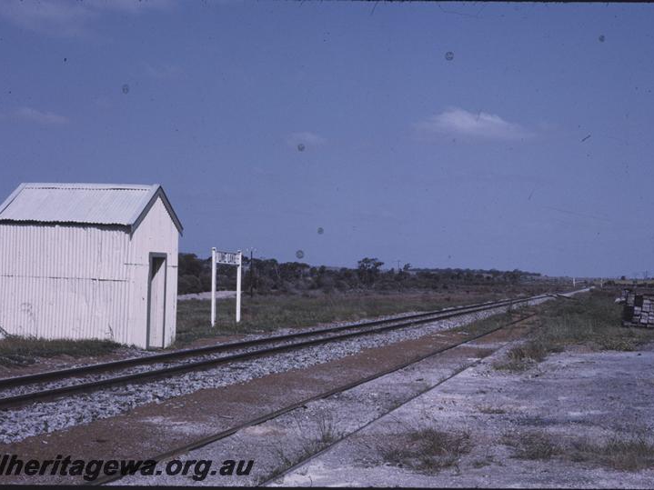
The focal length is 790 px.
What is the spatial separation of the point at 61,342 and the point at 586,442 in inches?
542

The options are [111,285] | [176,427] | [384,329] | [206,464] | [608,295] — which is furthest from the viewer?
[608,295]

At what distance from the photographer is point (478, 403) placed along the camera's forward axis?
12713 mm

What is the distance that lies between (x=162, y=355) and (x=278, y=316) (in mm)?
18329

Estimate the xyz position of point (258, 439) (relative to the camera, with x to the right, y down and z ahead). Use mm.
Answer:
(-830, 2368, 9638)

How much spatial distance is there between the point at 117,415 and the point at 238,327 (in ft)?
56.5

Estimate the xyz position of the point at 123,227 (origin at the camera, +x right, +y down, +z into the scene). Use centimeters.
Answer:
(-513, -43, 1992)

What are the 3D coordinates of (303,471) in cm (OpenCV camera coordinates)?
(-23, 224, 785)

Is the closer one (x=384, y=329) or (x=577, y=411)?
(x=577, y=411)

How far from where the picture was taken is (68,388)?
12.1 meters

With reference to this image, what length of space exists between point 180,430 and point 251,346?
38.3 feet

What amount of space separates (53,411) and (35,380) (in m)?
2.69

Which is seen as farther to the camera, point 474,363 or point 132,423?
point 474,363

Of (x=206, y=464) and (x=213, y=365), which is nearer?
(x=206, y=464)

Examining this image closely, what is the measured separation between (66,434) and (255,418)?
2.75 metres

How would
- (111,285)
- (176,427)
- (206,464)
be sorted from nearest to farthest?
(206,464), (176,427), (111,285)

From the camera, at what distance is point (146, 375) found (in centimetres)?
1408

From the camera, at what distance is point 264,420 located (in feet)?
35.2

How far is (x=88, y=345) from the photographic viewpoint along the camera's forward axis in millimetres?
18942

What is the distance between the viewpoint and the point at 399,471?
7.91 m

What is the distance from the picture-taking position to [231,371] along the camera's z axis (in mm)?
16210

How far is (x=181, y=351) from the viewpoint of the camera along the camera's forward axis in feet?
61.8

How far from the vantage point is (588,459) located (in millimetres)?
8381
